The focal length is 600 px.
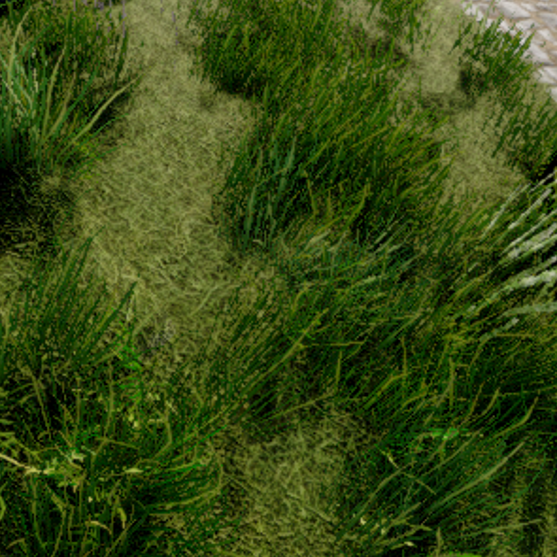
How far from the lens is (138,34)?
4.54 metres

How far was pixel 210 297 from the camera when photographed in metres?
3.15

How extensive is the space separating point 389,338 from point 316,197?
1066 mm

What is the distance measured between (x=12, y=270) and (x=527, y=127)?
383 cm

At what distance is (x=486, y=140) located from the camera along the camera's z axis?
5.08 metres

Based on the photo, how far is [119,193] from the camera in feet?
11.1

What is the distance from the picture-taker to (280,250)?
11.6ft

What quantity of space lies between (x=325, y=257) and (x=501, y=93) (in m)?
3.01

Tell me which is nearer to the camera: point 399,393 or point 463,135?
point 399,393

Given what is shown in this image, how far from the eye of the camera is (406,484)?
259 cm

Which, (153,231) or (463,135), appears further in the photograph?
(463,135)

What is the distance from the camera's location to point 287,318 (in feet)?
10.7

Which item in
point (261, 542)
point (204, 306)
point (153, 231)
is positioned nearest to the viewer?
point (261, 542)

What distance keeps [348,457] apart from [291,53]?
10.7ft

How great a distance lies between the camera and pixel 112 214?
327 centimetres

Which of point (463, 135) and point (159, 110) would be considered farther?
point (463, 135)

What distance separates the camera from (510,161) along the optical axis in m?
4.82

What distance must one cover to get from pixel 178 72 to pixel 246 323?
89.3 inches

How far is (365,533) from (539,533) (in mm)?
890

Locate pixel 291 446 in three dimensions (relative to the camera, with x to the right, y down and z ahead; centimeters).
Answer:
(5, 77, 279)

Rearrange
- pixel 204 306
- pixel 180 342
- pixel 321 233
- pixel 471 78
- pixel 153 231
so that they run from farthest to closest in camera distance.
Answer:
pixel 471 78 → pixel 321 233 → pixel 153 231 → pixel 204 306 → pixel 180 342

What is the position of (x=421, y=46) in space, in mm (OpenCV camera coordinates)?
(1184, -1989, 5538)

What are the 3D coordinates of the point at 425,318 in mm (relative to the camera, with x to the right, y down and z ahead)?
(741, 213, 3302)
